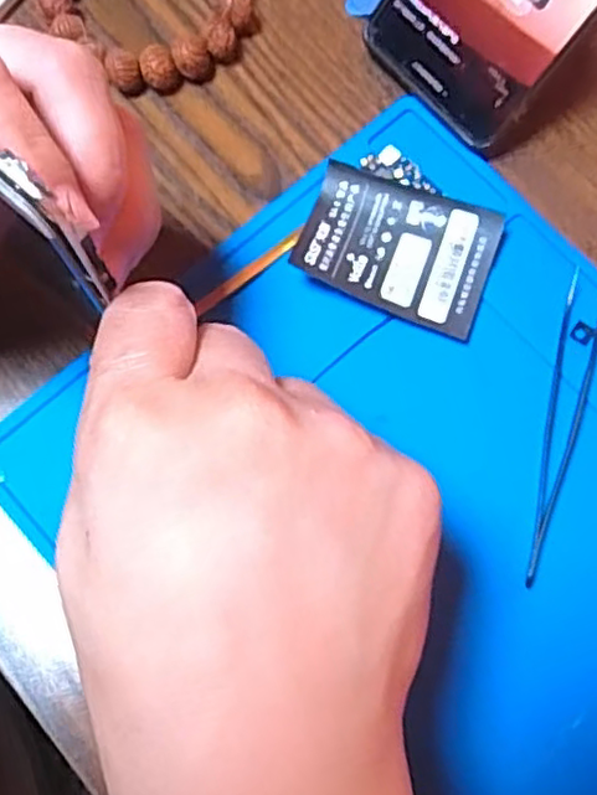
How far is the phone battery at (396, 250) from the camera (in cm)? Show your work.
Edge pixels: (305, 222), (487, 282)
Physical size ≈ 7.4 cm
Apparent size = √((487 − 305)² + (282 − 222)²) = 192 px
Focal length ≈ 770 px
Depth = focal length × physical size / apparent size = 770 × 7.4 / 192 = 29.7 cm
